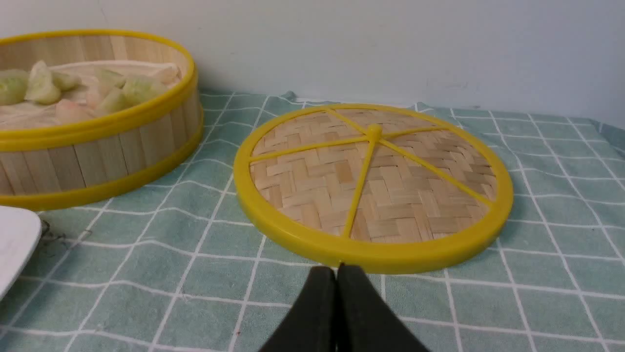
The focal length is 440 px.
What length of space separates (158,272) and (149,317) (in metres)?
0.038

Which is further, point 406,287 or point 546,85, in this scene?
point 546,85

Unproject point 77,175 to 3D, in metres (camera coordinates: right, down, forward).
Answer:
(-0.196, -0.007, 0.357)

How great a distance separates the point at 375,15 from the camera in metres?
0.511

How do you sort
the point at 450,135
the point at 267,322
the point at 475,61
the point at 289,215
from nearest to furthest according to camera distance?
the point at 267,322
the point at 289,215
the point at 450,135
the point at 475,61

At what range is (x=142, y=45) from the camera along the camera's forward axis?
0.519 meters

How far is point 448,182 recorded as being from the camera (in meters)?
0.379

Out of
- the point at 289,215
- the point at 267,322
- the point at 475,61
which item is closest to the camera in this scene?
the point at 267,322

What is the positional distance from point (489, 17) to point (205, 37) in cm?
33.4

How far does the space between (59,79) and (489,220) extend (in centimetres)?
45.2

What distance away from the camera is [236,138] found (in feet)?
1.541

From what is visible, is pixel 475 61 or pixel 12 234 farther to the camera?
pixel 475 61

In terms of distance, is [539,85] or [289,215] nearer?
[289,215]

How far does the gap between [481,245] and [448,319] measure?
0.241 feet

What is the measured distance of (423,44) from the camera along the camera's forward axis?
52.5 cm

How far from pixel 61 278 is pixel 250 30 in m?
0.349

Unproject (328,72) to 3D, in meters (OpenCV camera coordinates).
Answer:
(0.009, -0.140, 0.555)

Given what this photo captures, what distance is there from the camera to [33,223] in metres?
0.316

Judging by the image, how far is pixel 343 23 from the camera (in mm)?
520

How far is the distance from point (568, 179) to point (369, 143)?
0.671 feet

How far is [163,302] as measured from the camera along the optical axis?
0.971 ft

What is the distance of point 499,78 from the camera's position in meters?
0.540

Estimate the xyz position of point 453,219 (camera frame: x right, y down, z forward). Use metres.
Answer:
(0.103, 0.028, 0.347)
